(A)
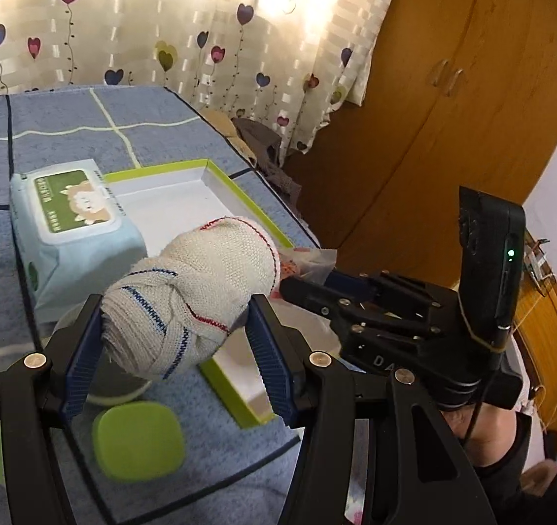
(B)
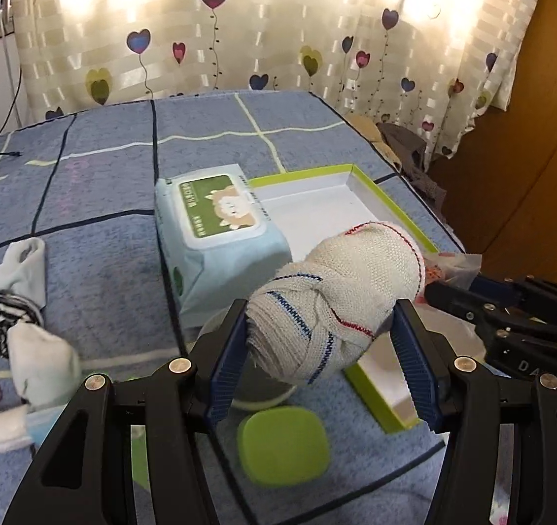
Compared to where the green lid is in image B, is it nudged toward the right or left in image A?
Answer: left
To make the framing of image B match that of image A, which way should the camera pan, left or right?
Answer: right
